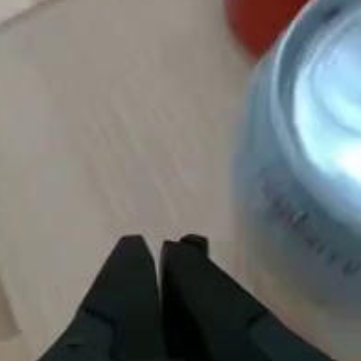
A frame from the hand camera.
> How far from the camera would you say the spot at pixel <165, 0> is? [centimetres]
26.3 centimetres
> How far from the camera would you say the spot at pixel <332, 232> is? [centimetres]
12.5 centimetres
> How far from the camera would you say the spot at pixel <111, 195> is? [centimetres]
23.0 centimetres
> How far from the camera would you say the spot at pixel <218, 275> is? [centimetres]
8.9 centimetres
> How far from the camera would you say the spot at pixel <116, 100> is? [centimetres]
24.6 centimetres
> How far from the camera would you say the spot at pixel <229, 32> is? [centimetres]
25.4 centimetres
